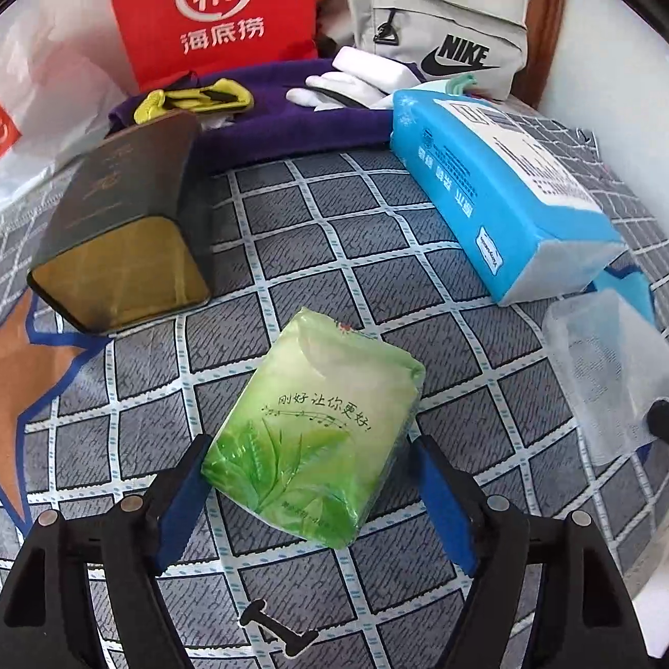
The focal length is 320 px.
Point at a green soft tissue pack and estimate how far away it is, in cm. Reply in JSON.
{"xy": [315, 412], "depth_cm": 10.0}
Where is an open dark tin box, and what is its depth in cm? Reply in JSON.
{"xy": [124, 222], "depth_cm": 9.2}
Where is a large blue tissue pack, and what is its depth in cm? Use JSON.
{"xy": [500, 206], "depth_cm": 11.3}
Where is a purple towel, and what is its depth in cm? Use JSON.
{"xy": [294, 134], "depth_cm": 18.1}
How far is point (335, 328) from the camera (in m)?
0.12
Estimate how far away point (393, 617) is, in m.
0.09
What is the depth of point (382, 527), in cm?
10.6
